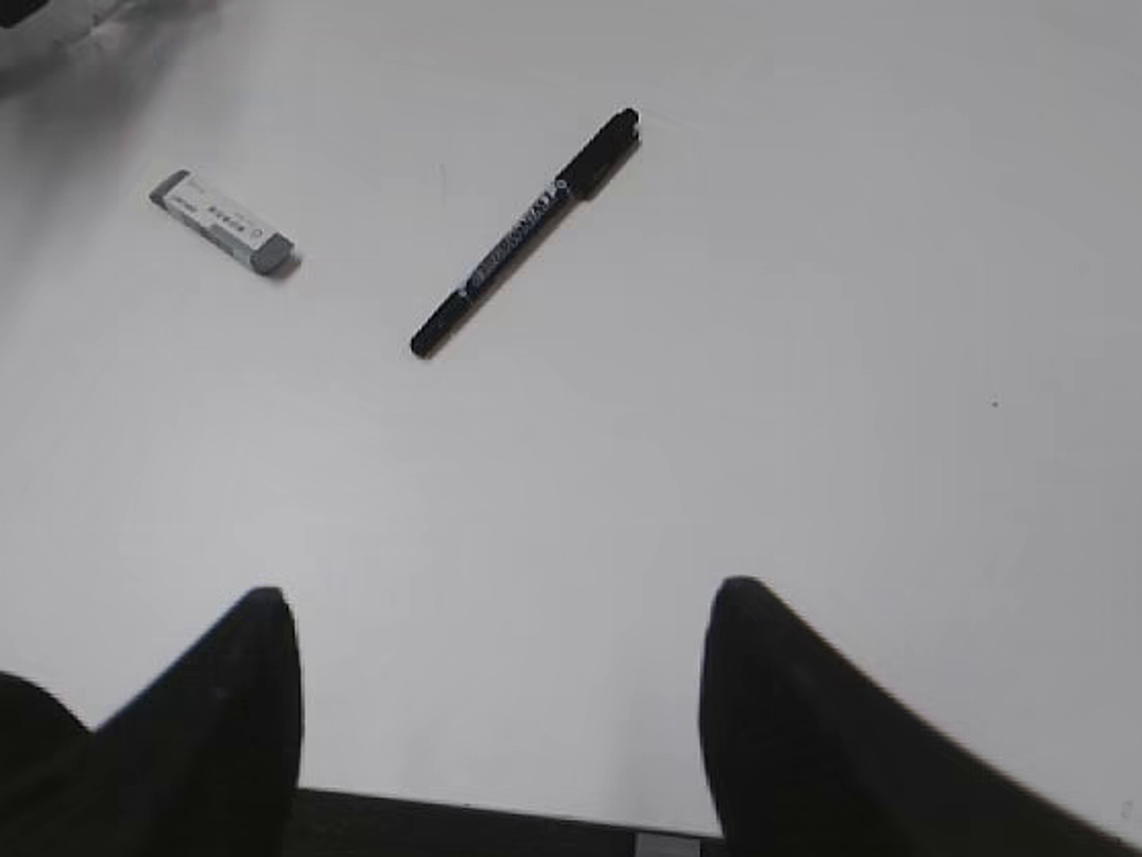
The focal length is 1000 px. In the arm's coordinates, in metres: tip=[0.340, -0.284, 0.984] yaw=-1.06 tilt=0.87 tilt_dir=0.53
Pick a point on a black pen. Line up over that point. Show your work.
Black pen: at (578, 183)
Spot straight below the gripper: (509, 824)
Error right in the picture ≈ 0.029 m
Error up in the picture ≈ 0.232 m
Picture right, in the arm's axes = (cos(yaw), sin(yaw)) = (cos(-1.06), sin(-1.06)) = (0.489, -0.872)
Picture up, in the arm's axes = (-sin(yaw), cos(yaw)) = (0.872, 0.489)
Move = error right × picture right + error up × picture up = 0.029 × (0.489, -0.872) + 0.232 × (0.872, 0.489) = (0.216, 0.088) m
Target = tip + move = (0.340, -0.284) + (0.216, 0.088) = (0.556, -0.196) m
Distance to move = √(0.216² + 0.088²) = 0.233 m
Lined up before the move (within 0.02 m)? 0.233 ≥ 0.02, so no
